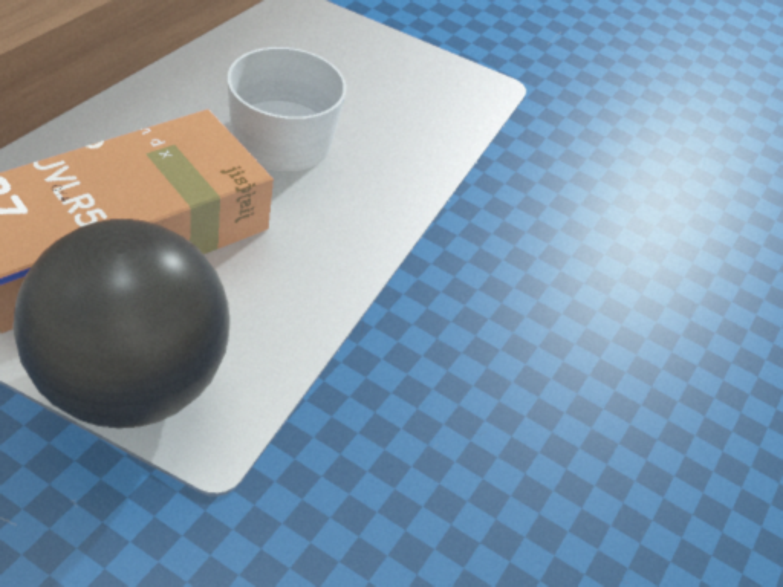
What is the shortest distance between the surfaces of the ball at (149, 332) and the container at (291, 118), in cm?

9

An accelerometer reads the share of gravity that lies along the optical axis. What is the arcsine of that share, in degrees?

46

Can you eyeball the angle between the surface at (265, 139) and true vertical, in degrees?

6

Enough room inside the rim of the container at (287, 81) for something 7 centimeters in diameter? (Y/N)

N

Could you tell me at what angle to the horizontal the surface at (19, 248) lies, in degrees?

0

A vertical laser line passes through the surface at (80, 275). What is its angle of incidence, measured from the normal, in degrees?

23

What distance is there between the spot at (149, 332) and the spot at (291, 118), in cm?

15

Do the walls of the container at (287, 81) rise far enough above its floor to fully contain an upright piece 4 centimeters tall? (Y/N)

N

